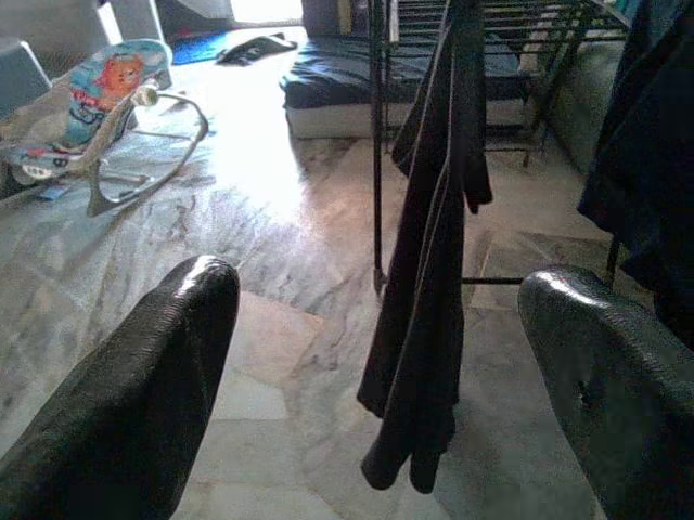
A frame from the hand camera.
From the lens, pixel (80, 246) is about 130.0 cm away.
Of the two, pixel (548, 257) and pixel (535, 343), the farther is pixel (548, 257).
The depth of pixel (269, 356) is 99.0 cm.
